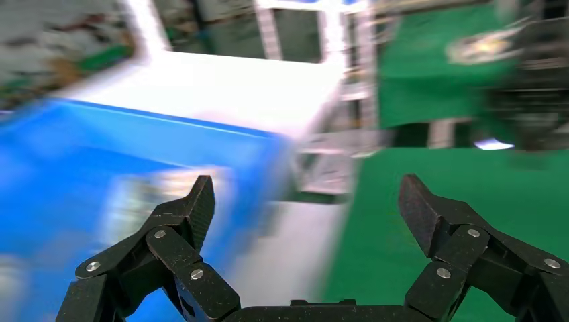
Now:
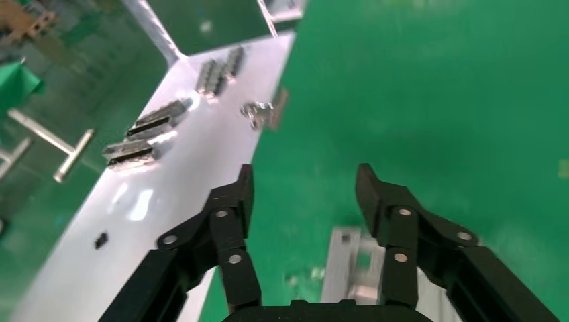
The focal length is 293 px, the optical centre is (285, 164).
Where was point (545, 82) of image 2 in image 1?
out of view
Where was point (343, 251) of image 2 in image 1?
out of view
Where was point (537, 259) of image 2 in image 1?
out of view
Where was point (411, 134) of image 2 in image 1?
out of view
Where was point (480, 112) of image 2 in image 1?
out of view
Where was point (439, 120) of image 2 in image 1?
out of view
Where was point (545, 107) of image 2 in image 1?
out of view
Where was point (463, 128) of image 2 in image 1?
out of view
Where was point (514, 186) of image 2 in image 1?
out of view
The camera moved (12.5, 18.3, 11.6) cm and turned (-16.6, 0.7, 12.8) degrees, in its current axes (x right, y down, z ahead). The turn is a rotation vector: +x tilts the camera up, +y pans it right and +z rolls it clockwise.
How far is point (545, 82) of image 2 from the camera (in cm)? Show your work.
Same point in image 1: out of view, so can't triangulate
Depth by eye ≈ 31.3 cm
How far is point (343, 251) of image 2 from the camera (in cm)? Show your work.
Same point in image 1: out of view, so can't triangulate
Depth by eye ≈ 28.8 cm
